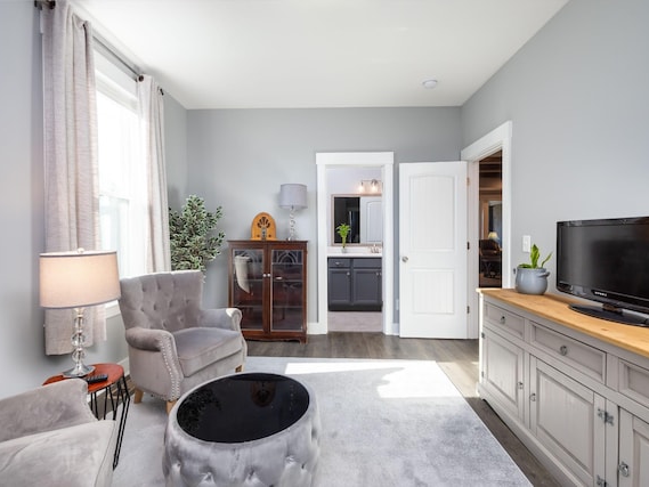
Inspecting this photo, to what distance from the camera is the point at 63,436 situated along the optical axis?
3.47 feet

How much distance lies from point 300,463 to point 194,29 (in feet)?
9.43

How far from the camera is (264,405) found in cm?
145

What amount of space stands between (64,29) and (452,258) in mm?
3828

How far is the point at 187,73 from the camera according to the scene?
2.99 meters

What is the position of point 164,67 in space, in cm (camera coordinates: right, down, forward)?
(-150, -165, 289)

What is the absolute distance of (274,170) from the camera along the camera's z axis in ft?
12.6

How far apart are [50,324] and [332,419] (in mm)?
1818

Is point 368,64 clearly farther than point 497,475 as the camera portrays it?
Yes

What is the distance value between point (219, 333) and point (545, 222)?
8.45 feet

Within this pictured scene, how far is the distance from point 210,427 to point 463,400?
1805mm

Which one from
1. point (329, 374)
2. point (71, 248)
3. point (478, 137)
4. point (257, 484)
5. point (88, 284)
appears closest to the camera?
point (257, 484)

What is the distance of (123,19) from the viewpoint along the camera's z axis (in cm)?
225

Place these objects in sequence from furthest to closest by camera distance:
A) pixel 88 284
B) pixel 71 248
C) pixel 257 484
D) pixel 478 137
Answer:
pixel 478 137
pixel 71 248
pixel 88 284
pixel 257 484

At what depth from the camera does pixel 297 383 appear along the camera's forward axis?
5.40ft

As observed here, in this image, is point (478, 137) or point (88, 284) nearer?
point (88, 284)

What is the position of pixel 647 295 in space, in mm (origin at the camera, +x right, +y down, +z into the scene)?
(1378, 224, 1301)

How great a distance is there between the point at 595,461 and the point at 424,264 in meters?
2.44

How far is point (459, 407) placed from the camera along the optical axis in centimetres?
214

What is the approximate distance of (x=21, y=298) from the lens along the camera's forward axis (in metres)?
1.77

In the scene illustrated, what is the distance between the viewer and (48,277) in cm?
146

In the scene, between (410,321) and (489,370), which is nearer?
(489,370)

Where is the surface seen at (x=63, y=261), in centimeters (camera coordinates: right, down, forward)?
(-124, 9, 146)
